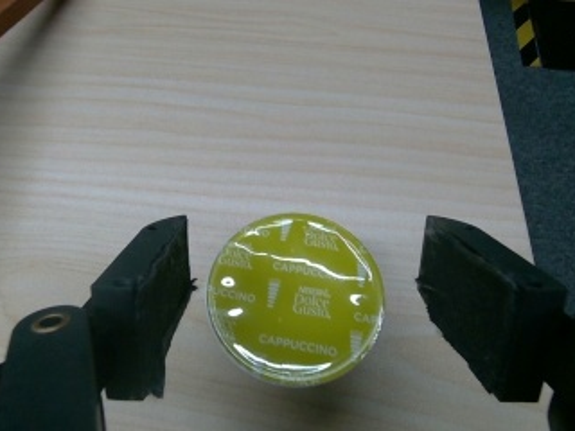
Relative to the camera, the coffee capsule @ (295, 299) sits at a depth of 4.5 inches.
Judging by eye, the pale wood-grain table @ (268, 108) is 7.8 inches from the camera.
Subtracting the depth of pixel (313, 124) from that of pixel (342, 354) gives -3.4 inches.
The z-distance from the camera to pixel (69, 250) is 6.3 inches.
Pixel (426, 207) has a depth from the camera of 6.8 inches.
